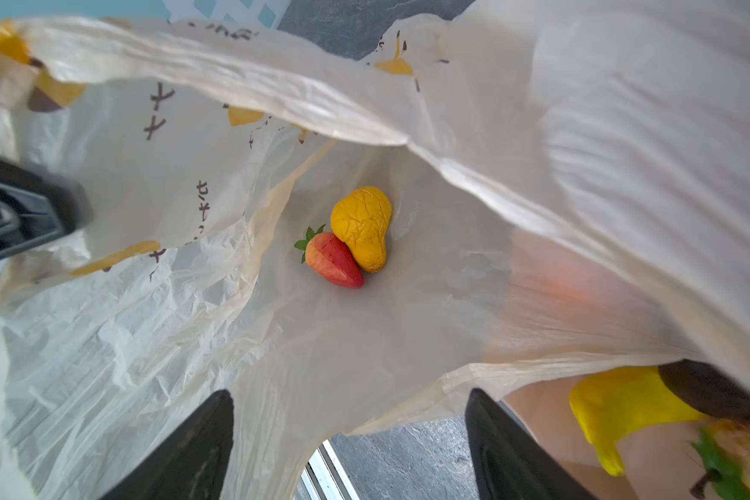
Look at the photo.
Measured horizontally, which is nearer the left border of the photo: the yellow banana or the wrinkly yellow-orange fruit at [363, 225]? Answer: the wrinkly yellow-orange fruit
Someone facing the camera is told to glance toward the yellow banana. With 12 o'clock straight ahead, should they glance nearer 9 o'clock or 3 o'clock? Answer: 9 o'clock
If a depth cutoff kept only the closer of the wrinkly yellow-orange fruit at [363, 225] and the yellow banana, would the wrinkly yellow-orange fruit at [363, 225] be cut out? Answer: yes
If a depth cutoff kept only the closer of the red strawberry at [334, 263] and the yellow banana, would the red strawberry at [334, 263] be cut out? Answer: yes
